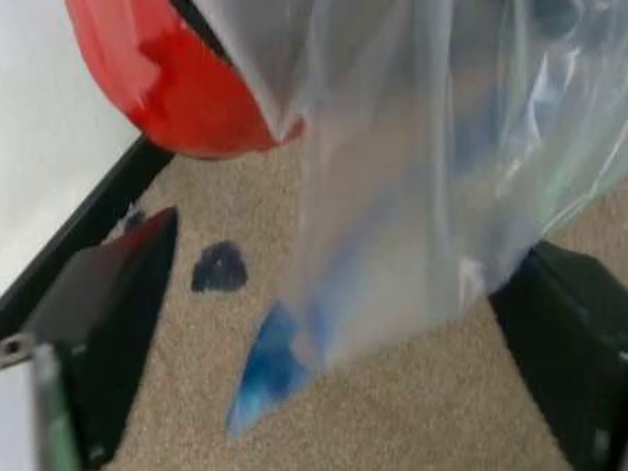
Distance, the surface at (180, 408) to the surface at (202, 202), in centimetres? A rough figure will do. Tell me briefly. Straight-line distance, the surface at (180, 408) to the surface at (202, 202): 18 cm.
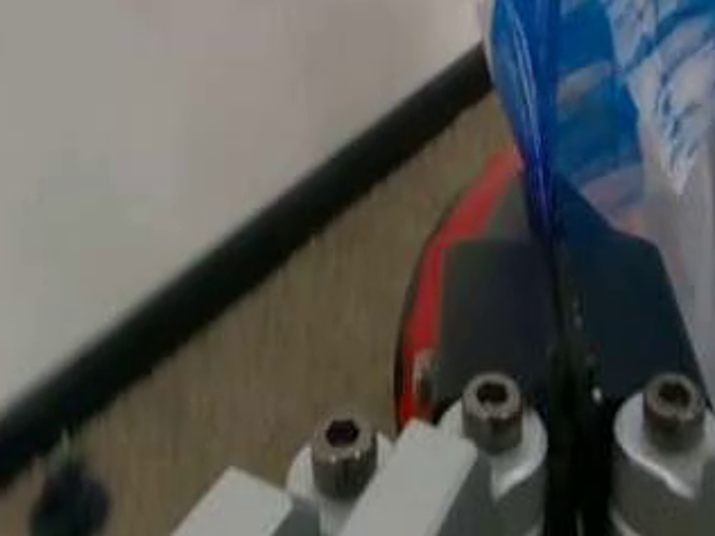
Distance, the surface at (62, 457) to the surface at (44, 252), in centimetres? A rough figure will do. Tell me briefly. Straight-line distance, the surface at (62, 457) to the surface at (44, 252): 13 cm.
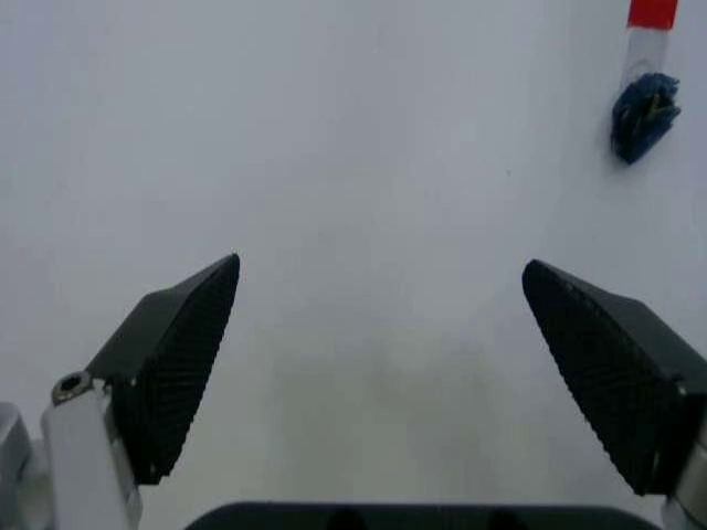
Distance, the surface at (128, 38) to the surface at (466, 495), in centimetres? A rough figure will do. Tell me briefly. Straight-line distance, the surface at (128, 38) to the surface at (466, 495): 58 cm.
